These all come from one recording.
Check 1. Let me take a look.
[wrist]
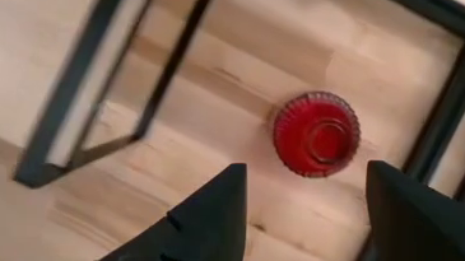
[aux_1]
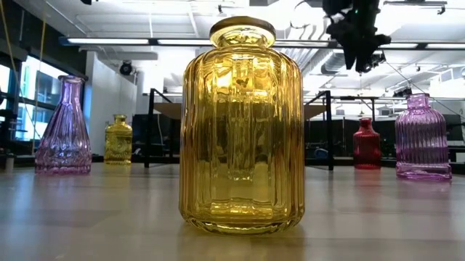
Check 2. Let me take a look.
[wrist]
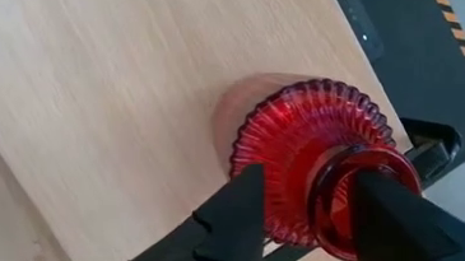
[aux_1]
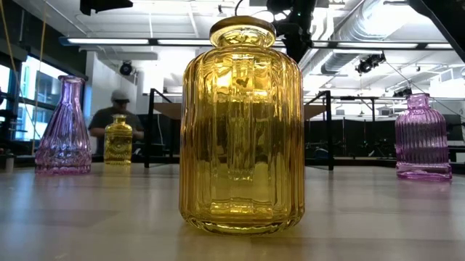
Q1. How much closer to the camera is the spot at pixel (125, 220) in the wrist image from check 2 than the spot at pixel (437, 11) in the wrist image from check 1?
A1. 99 mm

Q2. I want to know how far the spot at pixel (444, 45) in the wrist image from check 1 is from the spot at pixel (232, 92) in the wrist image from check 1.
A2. Approximately 191 mm

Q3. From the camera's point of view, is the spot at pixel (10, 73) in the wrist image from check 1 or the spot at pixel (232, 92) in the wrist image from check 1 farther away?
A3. The spot at pixel (232, 92) in the wrist image from check 1

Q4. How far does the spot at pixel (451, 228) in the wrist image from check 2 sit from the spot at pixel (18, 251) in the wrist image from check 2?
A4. Approximately 383 mm

